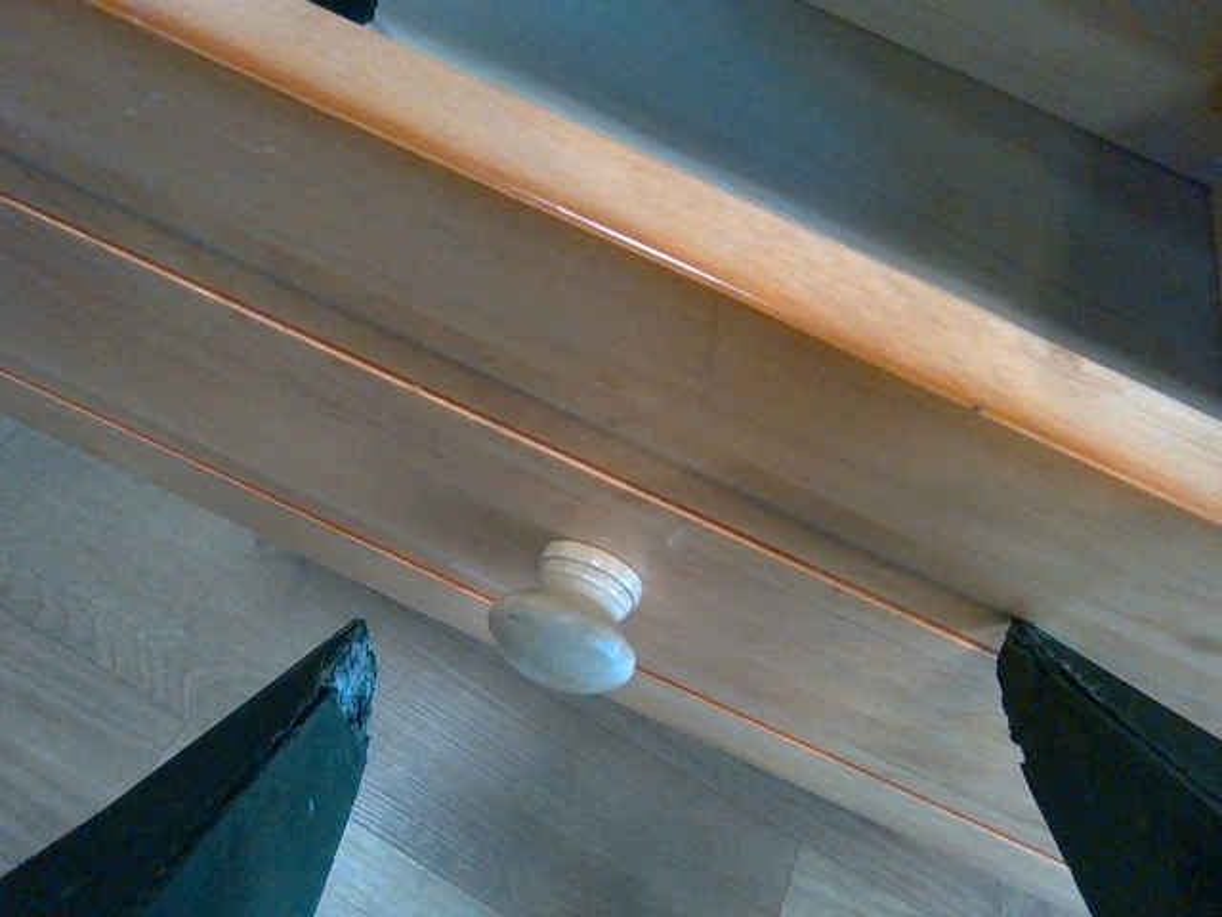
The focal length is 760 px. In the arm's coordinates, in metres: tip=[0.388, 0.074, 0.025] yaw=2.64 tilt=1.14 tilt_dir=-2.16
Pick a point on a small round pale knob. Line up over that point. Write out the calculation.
Small round pale knob: at (558, 635)
Where the gripper would land: (652, 665)
Error right in the picture ~ -0.014 m
Error up in the picture ~ 0.003 m
Picture right, in the arm's axes = (cos(yaw), sin(yaw)) = (cos(2.64), sin(2.64)) = (-0.877, 0.481)
Picture up, in the arm's axes = (-sin(yaw), cos(yaw)) = (-0.481, -0.877)
Move = error right * picture right + error up * picture up = -0.014 * (-0.877, 0.481) + 0.003 * (-0.481, -0.877) = (0.011, -0.009) m
Target = tip + move = (0.388, 0.074) + (0.011, -0.009) = (0.399, 0.065) m
Distance to move = sqrt(0.011**2 + (-0.009)**2) = 0.014 m
Lined up already (within 0.02 m)? 0.014 < 0.02, so yes
